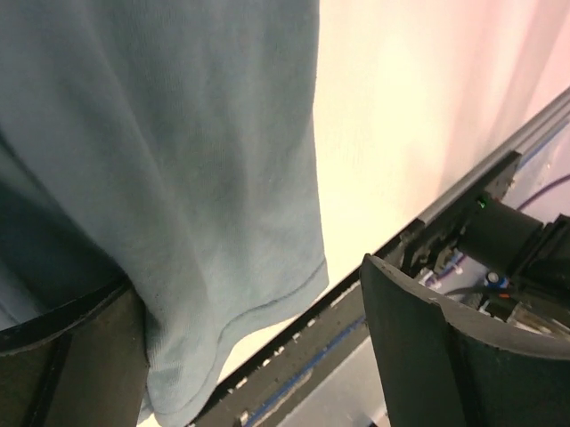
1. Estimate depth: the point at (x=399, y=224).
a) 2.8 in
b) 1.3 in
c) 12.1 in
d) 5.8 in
c) 12.1 in
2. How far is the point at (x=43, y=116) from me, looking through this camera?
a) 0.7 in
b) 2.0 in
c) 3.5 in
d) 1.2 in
c) 3.5 in
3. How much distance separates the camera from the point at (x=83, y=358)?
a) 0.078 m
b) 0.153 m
a) 0.078 m
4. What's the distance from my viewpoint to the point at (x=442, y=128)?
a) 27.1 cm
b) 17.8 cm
a) 27.1 cm
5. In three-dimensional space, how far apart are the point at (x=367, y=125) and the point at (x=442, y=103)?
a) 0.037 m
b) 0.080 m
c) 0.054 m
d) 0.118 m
b) 0.080 m
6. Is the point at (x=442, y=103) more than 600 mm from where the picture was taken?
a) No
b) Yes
a) No
